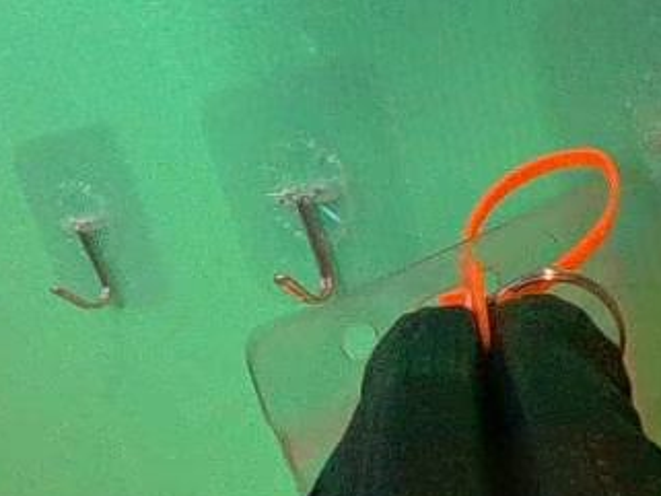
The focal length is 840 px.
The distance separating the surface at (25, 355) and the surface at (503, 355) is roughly 25.2 cm.
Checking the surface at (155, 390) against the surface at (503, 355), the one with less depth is the surface at (503, 355).
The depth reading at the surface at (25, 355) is 30.1 cm.
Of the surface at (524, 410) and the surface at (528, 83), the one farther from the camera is the surface at (528, 83).
